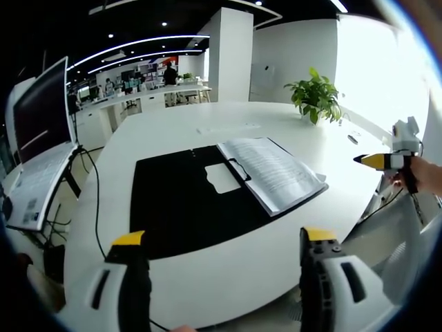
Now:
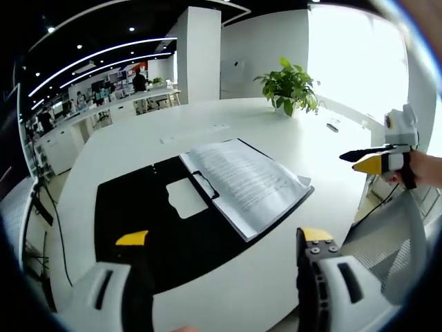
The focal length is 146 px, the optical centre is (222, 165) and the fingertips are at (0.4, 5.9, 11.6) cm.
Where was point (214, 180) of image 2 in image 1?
[247, 167]
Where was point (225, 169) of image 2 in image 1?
[256, 160]
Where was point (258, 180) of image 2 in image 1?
[283, 172]
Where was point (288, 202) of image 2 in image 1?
[306, 191]
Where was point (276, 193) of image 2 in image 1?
[297, 183]
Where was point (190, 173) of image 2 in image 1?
[227, 159]
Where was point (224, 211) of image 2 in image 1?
[254, 191]
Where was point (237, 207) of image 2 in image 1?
[265, 188]
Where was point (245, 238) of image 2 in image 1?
[270, 212]
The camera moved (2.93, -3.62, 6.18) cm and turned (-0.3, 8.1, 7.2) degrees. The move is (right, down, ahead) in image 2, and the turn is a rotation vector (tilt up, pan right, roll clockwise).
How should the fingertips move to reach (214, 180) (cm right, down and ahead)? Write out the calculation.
Match in image 1: (247, 167)
Lens distortion: small
Without the rotation = (247, 167) rotated by (0.3, -8.1, -7.2) degrees = (226, 164)
Disparity in y = 164 - 180 = -16 px
Pixels from centre = 164 - 165 = -1 px
Depth = (focal length * move down - pixels from centre * move ahead) / disparity = (146 * (-3.62) - (-1) * 6.18) / (-16) = (-528.52 - (-6.18)) / (-16) = -522.34 / (-16) = 32.6 cm
Right of the camera = (x - centre x) * depth / focal length = (214 - 222) * 32.6 / 146 = -1.8 cm
Down from the camera = (y - centre y) * depth / focal length = (180 - 165) * 32.6 / 146 = 3.3 cm
Offset = (right, down, depth) - fingertips = (-1.8, 3.3, 32.6) - (0.4, 5.9, 11.6) = (-2.2, -2.6, 21.0) cm
Between the fingers? no
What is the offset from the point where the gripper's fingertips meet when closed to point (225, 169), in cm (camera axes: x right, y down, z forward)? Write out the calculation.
Match in image 1: (256, 160)
Lens distortion: too large to triangulate
Depth by eye ~ 35.1 cm
Right of the camera = (x - centre x) * depth / focal length = (225 - 222) * 35.1 / 146 = 0.7 cm
Down from the camera = (y - centre y) * depth / focal length = (169 - 165) * 35.1 / 146 = 1.0 cm
Offset = (right, down, depth) - fingertips = (0.7, 1.0, 35.1) - (0.4, 5.9, 11.6) = (0.3, -4.9, 23.5) cm
Between the fingers? no
